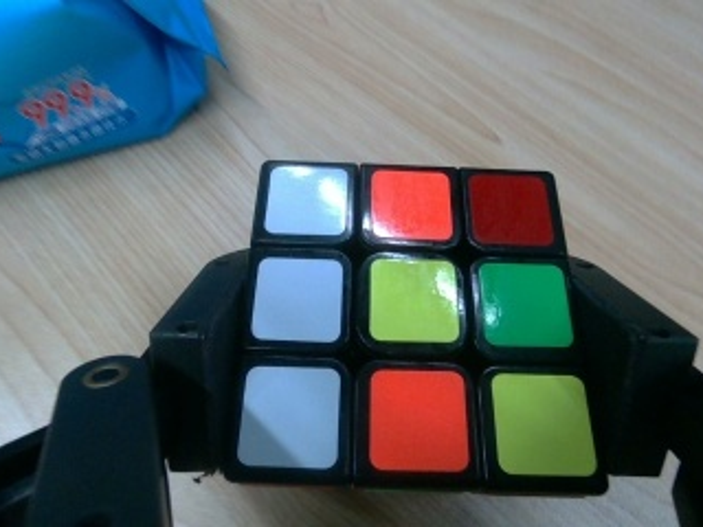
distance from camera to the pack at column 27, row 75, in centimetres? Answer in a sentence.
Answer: The scene depth at the pack at column 27, row 75 is 12.7 centimetres.
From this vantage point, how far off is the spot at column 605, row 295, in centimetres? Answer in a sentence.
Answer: Along the camera's viewing axis, the spot at column 605, row 295 is 7.7 centimetres out.
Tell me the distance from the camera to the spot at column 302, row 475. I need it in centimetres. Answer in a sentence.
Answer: The spot at column 302, row 475 sits 6.8 centimetres from the camera.
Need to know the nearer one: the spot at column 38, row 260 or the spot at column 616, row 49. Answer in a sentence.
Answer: Of the spot at column 38, row 260 and the spot at column 616, row 49, the camera is closer to the spot at column 38, row 260.
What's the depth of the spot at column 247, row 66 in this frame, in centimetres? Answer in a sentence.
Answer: The spot at column 247, row 66 lies at roughly 19.0 centimetres from the camera.
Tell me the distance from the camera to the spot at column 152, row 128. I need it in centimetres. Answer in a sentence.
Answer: From the viewpoint of this photo, the spot at column 152, row 128 is 16.3 centimetres away.
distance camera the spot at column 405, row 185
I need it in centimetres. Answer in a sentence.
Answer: Measured from the camera, the spot at column 405, row 185 is 7.6 centimetres away.
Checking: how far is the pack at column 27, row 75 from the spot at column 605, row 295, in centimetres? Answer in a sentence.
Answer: The vector from the pack at column 27, row 75 to the spot at column 605, row 295 has a length of 14.8 centimetres.
